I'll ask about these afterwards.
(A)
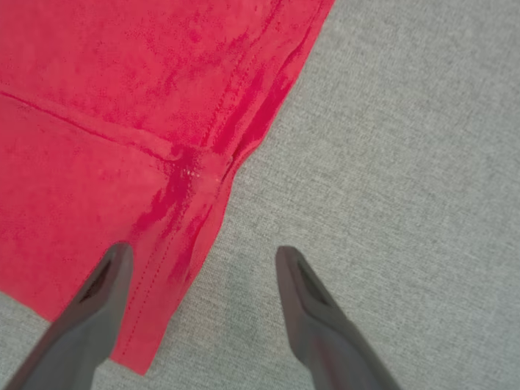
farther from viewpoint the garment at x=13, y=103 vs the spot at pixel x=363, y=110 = The spot at pixel x=363, y=110
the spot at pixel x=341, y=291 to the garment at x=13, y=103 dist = 17 cm
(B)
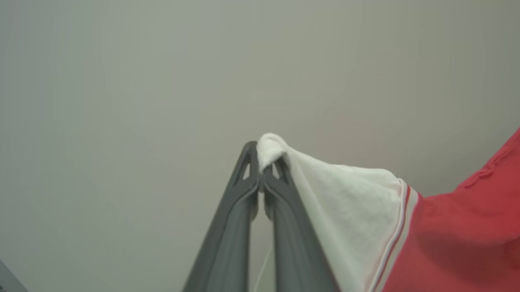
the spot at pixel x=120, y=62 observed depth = 32 cm
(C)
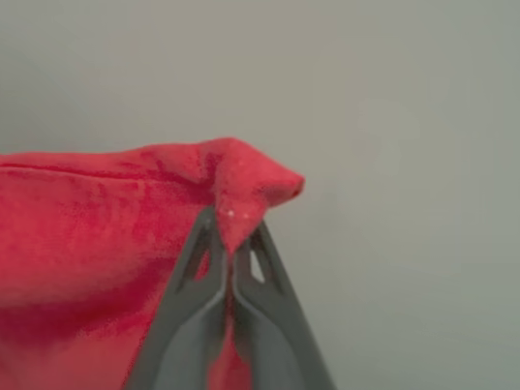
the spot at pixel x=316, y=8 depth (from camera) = 28 cm
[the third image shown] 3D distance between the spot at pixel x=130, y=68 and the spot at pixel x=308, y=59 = 13 cm
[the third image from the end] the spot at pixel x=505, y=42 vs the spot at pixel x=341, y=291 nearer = The spot at pixel x=341, y=291
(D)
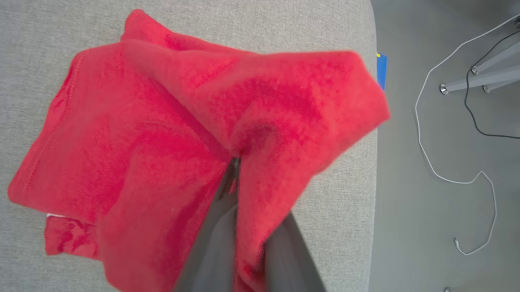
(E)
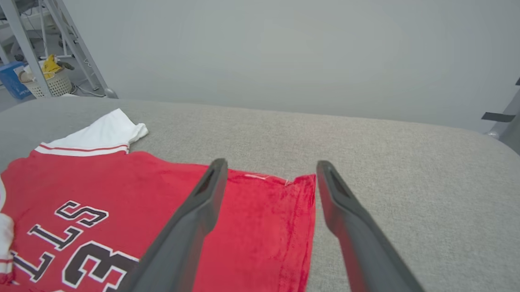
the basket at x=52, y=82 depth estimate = 129 cm
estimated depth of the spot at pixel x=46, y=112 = 48 cm
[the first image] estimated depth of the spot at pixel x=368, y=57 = 19 cm
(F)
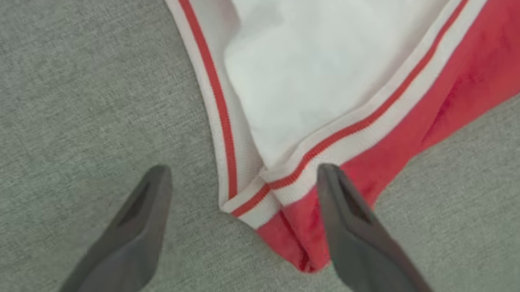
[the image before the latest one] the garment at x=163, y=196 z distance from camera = 27 cm
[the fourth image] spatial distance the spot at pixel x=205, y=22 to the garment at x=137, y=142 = 15 cm
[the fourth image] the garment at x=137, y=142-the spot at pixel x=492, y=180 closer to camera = The garment at x=137, y=142
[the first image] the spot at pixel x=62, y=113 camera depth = 15 cm
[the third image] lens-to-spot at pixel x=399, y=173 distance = 34 cm
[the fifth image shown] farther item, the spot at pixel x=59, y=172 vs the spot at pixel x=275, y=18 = The spot at pixel x=275, y=18
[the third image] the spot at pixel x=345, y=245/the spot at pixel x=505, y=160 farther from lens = The spot at pixel x=345, y=245
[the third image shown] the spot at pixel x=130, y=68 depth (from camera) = 34 cm
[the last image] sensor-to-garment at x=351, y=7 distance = 14 cm
